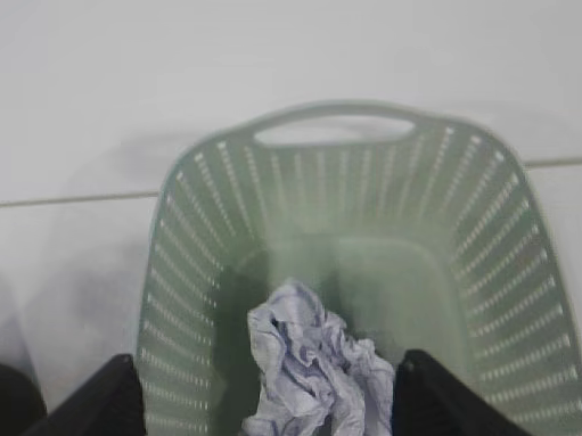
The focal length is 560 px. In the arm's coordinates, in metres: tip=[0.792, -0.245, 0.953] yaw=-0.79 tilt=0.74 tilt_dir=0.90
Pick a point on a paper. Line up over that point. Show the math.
Paper: at (314, 388)
Where the gripper would land: (291, 397)
Error right in the image ≈ 0.011 m
Error up in the image ≈ 0.004 m
Image right, in the arm's axes = (cos(yaw), sin(yaw)) = (cos(-0.79), sin(-0.79)) = (0.704, -0.710)
Image up, in the arm's axes = (-sin(yaw), cos(yaw)) = (0.710, 0.704)
Move = error right × image right + error up × image up = 0.011 × (0.704, -0.710) + 0.004 × (0.710, 0.704) = (0.011, -0.005) m
Target = tip + move = (0.792, -0.245) + (0.011, -0.005) = (0.803, -0.250) m
Length of the move = √(0.011² + (-0.005)²) = 0.012 m
Already lined up (within 0.02 m)? 0.012 < 0.02, so yes
